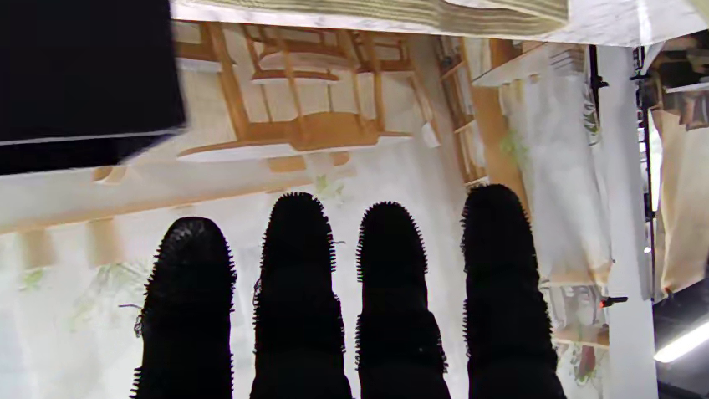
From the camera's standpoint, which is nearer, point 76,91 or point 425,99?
point 76,91

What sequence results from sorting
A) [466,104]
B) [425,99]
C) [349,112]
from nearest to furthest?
[349,112]
[425,99]
[466,104]

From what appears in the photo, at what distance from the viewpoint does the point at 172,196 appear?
55.6 cm

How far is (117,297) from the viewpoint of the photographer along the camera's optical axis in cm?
51.0

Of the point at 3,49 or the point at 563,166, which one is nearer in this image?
the point at 3,49

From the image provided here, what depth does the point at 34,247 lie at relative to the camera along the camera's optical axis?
477mm

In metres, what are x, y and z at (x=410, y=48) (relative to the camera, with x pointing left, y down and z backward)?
(-0.110, -0.290, -0.865)

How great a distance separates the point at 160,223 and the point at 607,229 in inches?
47.57

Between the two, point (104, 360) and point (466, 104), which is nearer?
point (104, 360)

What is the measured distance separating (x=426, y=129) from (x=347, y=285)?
13.83 inches

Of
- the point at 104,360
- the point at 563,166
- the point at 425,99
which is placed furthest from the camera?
the point at 563,166

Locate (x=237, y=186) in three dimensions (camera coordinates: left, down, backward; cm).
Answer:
(14.8, -1.7, -60.7)

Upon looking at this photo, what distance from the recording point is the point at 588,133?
1.249 meters

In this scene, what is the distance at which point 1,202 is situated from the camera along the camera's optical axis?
0.467 m

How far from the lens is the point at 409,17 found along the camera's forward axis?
16.81 inches

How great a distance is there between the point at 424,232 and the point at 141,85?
0.719 metres

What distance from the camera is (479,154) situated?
980 millimetres

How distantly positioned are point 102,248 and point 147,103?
439 millimetres

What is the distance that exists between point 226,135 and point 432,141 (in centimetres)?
41.3

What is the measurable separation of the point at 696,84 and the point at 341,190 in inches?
88.65

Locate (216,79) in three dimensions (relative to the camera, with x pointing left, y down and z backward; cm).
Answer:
(17.6, -15.6, -60.9)

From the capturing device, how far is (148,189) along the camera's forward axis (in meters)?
0.543

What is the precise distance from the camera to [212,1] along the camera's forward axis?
0.341m
